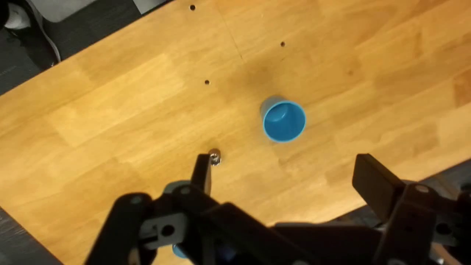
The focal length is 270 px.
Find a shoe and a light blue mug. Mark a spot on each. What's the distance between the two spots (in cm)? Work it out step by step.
Shoe: pixel (34, 44), depth ~ 114.9 cm
Light blue mug: pixel (283, 121), depth ~ 54.2 cm
Difference across the image ~ 101.5 cm
Depth difference = 114.9 - 54.2 = 60.7 cm
Straight-line distance = sqrt(difference across the image**2 + depth difference**2) = sqrt(101.5**2 + 60.7**2) = 118.3 cm
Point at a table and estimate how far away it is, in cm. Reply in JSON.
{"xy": [128, 99], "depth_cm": 52.3}
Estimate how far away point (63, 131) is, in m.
0.538
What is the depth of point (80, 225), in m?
0.625
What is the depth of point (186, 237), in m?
0.115
